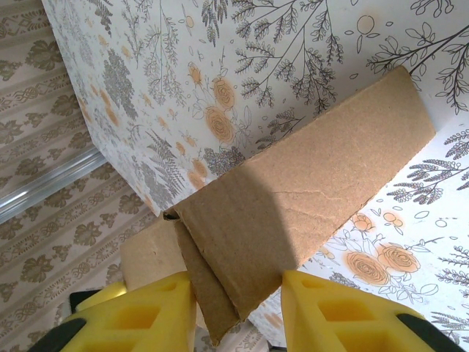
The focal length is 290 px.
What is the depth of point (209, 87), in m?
0.270
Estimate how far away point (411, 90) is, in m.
0.143
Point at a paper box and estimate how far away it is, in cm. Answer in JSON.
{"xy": [251, 226], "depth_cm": 9.3}
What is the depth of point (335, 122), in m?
0.118
